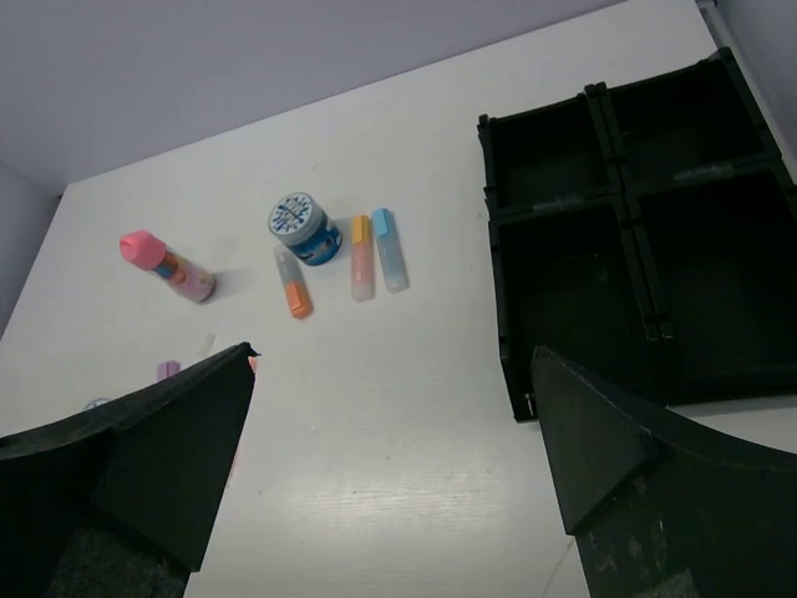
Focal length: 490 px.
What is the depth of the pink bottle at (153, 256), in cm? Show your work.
Physical size ~ 12.7 cm
Opposite edges: (123, 236), (209, 294)
Apparent size = sqrt((209 - 123)**2 + (294 - 236)**2) = 104 px
Depth = focal length * physical size / apparent size = 490 * 12.7 / 104 = 59.8 cm
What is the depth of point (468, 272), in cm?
53.6
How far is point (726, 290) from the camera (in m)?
0.428
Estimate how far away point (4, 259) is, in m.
0.866
